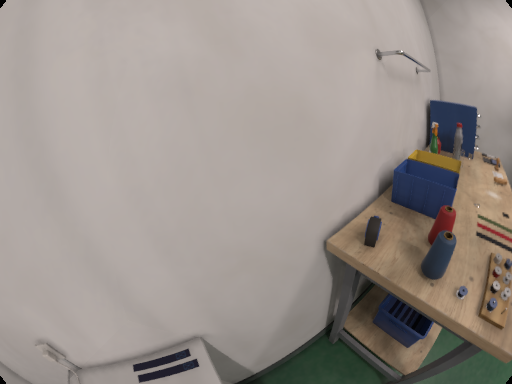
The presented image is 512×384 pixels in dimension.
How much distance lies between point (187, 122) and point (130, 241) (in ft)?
0.710

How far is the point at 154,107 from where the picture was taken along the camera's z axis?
0.228 m

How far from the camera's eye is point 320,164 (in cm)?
42.3

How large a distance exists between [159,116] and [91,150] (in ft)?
0.382

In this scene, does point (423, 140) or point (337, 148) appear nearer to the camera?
point (337, 148)

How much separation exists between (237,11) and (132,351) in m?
0.828

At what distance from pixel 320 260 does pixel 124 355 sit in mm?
683

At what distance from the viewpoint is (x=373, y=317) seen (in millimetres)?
722

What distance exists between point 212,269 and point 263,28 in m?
0.483

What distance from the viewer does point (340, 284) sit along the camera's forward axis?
72.6 cm

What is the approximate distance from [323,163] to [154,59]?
0.402m

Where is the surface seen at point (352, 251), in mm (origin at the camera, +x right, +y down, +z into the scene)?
(253, 156, 438)

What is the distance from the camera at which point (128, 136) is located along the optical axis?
22.2 cm

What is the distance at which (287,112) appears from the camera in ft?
1.112

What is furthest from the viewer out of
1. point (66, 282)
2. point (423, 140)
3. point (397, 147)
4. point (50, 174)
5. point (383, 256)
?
point (423, 140)

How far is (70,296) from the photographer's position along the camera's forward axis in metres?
0.210

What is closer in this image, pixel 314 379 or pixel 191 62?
pixel 191 62

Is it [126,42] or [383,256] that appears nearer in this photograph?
[126,42]

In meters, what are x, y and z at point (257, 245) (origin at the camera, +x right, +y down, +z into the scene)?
(0.003, 0.116, 0.400)

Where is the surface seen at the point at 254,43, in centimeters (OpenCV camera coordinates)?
(-0.3, -26.2, 26.3)

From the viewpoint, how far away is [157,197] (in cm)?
27.0

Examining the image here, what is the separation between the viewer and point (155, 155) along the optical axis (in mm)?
251

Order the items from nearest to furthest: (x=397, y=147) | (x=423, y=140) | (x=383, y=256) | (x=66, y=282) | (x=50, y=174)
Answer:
(x=50, y=174), (x=66, y=282), (x=383, y=256), (x=397, y=147), (x=423, y=140)
